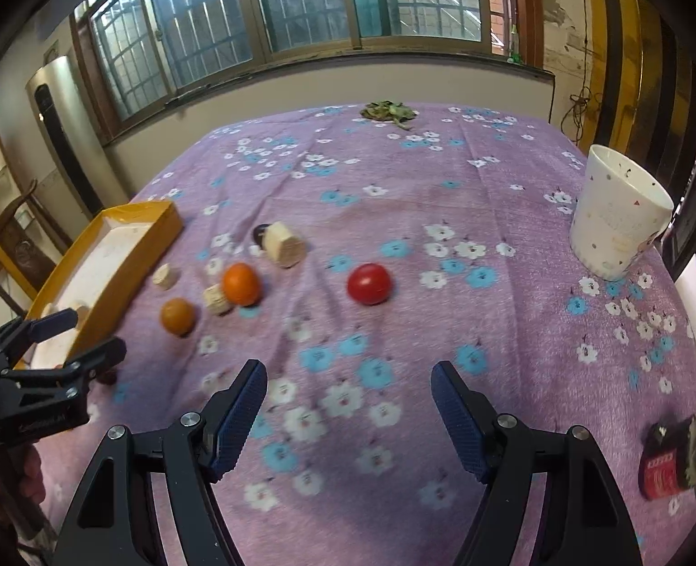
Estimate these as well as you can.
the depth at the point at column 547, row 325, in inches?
The camera is 6.6 in from the point at column 547, row 325.
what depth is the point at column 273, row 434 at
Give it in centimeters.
The point at column 273, row 434 sits about 14.9 cm away.
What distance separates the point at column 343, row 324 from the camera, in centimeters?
Roughly 19.5 cm.
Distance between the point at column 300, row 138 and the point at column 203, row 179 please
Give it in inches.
I get 7.4 in.
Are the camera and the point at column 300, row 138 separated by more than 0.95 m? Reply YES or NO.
NO.
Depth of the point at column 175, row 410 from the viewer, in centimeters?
Roughly 16.2 cm from the viewpoint.
